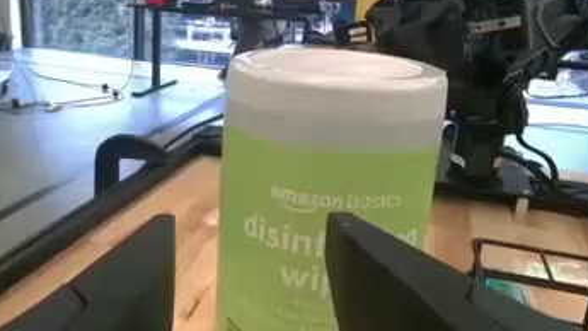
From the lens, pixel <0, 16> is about 485.2 cm away.
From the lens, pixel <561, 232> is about 64.7 cm away.
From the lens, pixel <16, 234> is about 228.8 cm away.
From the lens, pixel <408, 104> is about 24.3 cm away.
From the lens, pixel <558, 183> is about 74.1 cm away.
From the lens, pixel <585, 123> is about 454.1 cm away.
